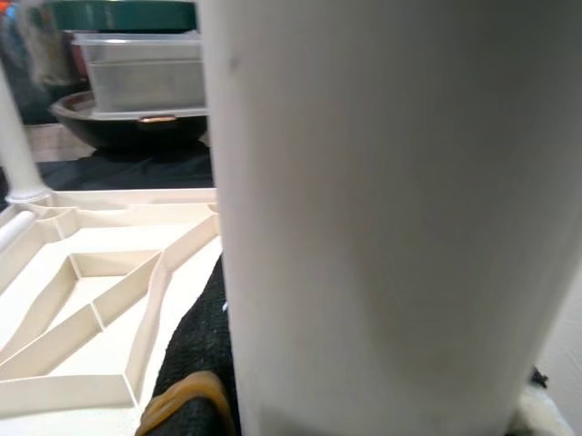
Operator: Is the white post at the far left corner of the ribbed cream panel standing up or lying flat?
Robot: Standing up
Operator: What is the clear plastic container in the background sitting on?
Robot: A dark, round pan or bowl
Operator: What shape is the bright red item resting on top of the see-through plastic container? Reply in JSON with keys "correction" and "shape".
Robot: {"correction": "the item on top is dark green, not bright red", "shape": "wide and flat, like a lid"}
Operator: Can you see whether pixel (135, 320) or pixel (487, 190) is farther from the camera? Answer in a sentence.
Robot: My answer is pixel (135, 320).
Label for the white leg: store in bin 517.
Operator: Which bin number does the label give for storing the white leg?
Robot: The label says the white leg goes in bin 517.
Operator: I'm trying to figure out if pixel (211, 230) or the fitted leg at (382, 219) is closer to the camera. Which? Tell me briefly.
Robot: The fitted leg at (382, 219), it seems.
